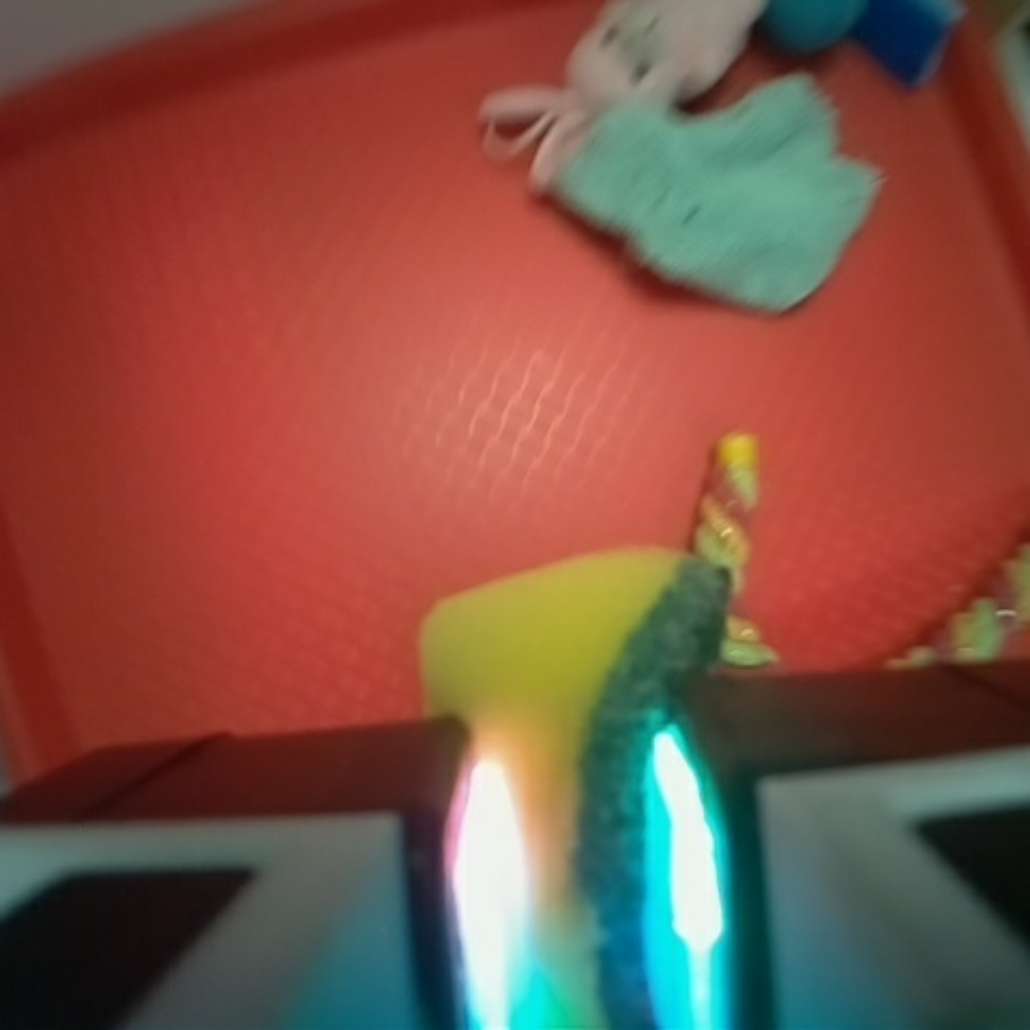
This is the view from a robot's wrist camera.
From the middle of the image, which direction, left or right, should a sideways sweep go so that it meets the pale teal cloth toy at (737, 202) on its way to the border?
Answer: Right.
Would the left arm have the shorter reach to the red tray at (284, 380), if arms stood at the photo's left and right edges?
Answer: Yes.
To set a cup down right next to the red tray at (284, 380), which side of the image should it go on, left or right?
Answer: Left.
